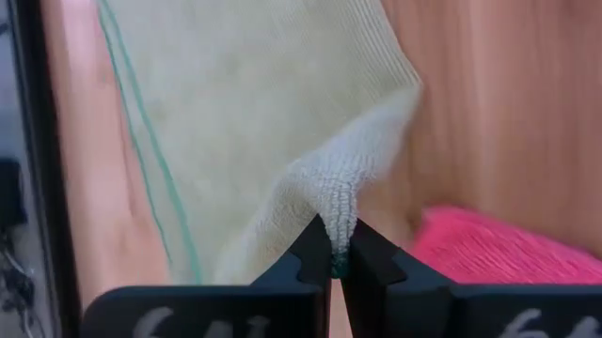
[INFO] sensor-to-surface at [515, 279] distance: 5.3 in
[INFO] sensor-to-surface at [545, 196] distance: 5.2 in
[INFO] measured depth of the surface at [441, 118]: 5.8 in
[INFO] the surface at [138, 143] distance to camera: 9.6 in
[INFO] more distant of the surface at [94, 160] / the surface at [522, 87]: the surface at [94, 160]
